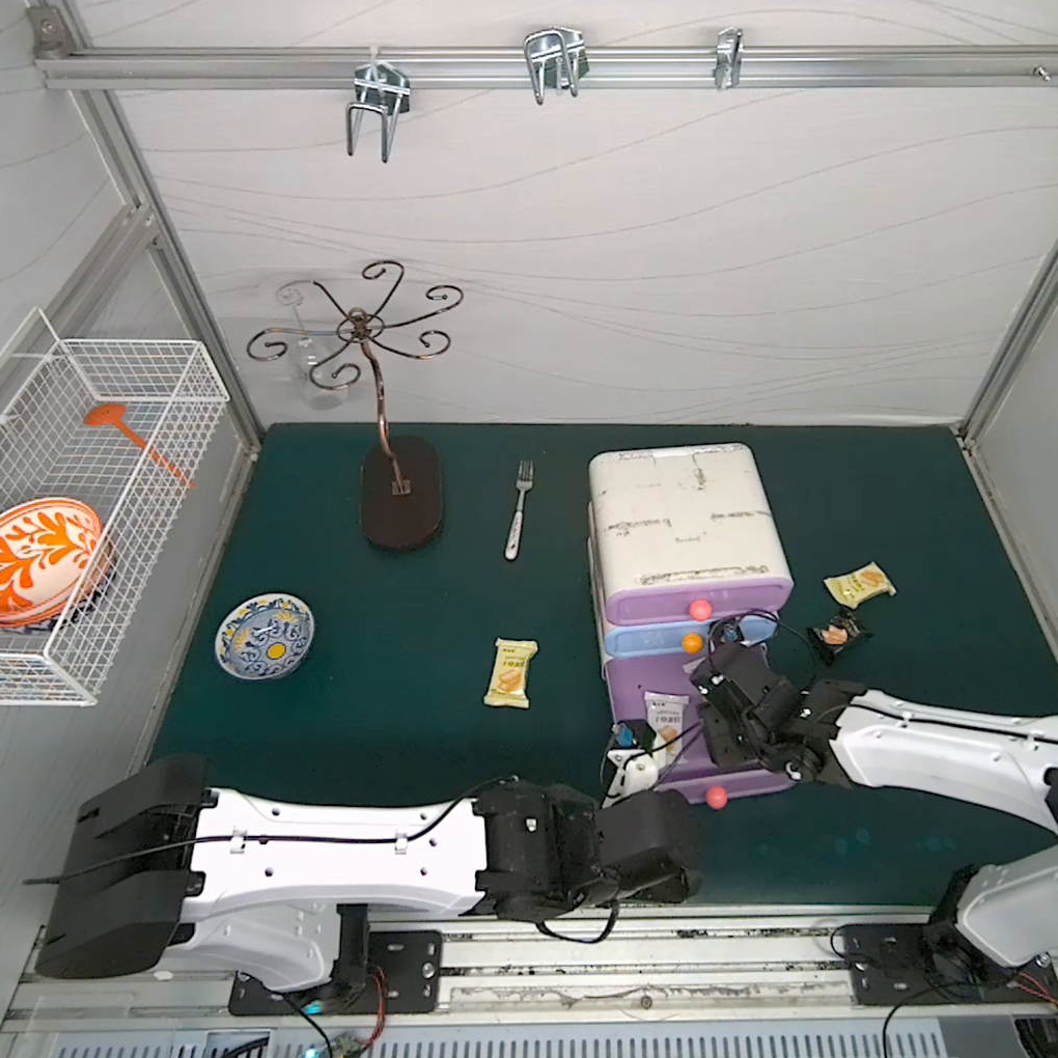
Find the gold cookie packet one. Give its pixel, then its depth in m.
(510, 668), 0.948 m
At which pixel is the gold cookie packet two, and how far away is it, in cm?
(853, 589), 103.1 cm
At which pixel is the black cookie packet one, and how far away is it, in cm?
(828, 642), 98.4 cm
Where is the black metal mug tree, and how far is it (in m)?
(400, 488), 1.129 m
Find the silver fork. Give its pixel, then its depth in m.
(524, 478), 1.162 m
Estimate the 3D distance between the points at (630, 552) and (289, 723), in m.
0.46
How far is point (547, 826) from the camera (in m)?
0.55
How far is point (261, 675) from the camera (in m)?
0.93
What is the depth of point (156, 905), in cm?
40.1
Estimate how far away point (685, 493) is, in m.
0.86
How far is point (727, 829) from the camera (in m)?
0.83
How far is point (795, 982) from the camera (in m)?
0.75
